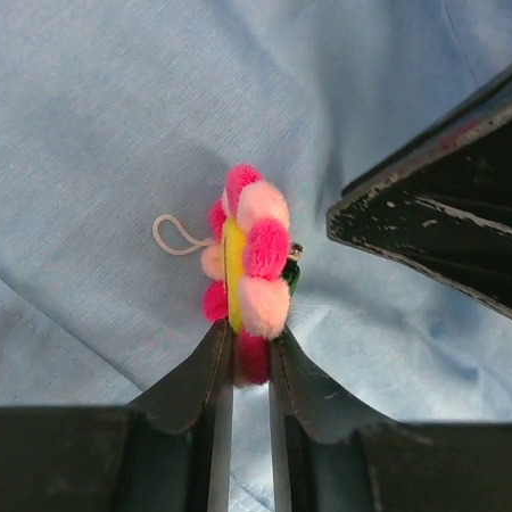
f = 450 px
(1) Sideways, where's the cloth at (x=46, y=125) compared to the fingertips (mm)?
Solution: 61 mm to the left
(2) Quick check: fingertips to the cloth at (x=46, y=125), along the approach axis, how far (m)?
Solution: 0.035 m
